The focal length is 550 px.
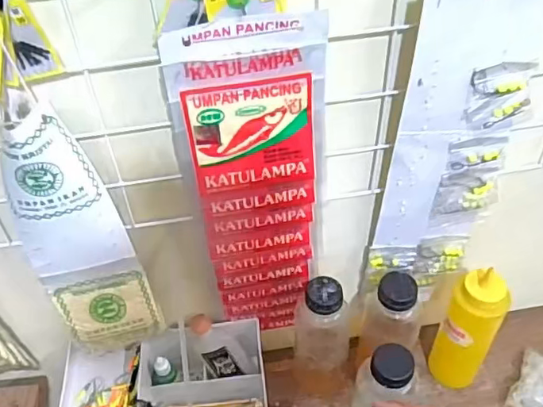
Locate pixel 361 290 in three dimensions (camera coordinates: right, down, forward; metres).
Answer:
(0.108, 0.104, 0.658)

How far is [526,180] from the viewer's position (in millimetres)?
679

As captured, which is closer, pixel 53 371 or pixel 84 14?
pixel 84 14

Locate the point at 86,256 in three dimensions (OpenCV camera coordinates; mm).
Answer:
(-172, 50, 506)

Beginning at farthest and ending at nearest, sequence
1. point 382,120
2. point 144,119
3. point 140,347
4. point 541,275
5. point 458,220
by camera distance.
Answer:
point 541,275, point 140,347, point 458,220, point 382,120, point 144,119

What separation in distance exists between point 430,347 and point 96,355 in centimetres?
41.9

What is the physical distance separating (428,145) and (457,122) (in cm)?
3.1

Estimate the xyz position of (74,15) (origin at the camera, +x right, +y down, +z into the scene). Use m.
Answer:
(-0.135, -0.129, 0.373)

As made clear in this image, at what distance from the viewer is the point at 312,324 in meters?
0.610

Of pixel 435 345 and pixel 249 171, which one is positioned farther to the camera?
pixel 435 345

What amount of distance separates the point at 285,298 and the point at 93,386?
0.794 feet

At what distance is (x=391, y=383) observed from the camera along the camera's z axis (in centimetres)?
52.3

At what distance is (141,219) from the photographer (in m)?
0.519

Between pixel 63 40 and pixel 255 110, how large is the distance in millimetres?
145

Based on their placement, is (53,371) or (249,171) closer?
(249,171)

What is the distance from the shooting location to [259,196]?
0.475m

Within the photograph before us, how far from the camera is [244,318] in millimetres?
653

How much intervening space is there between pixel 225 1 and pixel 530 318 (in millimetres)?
654

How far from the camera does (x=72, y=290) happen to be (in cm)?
53.7

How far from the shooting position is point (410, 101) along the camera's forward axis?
44.4 centimetres

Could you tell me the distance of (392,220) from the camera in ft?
1.824

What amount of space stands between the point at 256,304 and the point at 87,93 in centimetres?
31.3

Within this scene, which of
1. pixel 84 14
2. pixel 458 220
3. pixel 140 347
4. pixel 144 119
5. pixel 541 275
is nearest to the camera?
pixel 84 14
